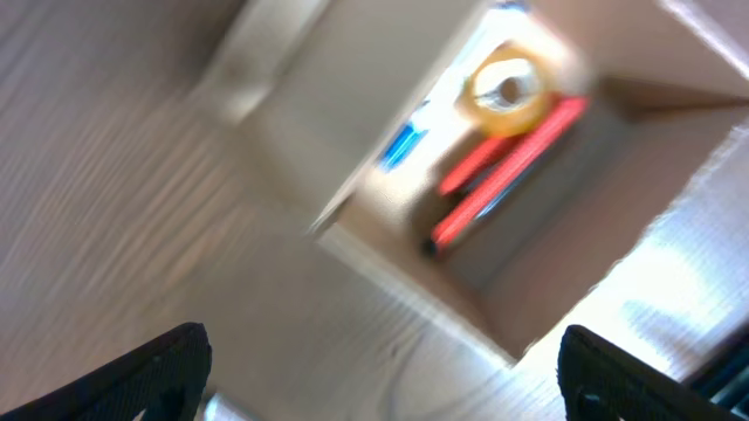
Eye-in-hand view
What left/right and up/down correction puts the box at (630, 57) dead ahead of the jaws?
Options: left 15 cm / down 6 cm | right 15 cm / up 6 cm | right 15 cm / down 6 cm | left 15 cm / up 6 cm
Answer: right 15 cm / up 6 cm
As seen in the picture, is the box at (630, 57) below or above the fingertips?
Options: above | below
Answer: above
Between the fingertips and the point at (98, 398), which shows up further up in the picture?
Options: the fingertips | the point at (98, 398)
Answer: the fingertips
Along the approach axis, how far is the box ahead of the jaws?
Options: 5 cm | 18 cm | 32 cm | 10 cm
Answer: 18 cm
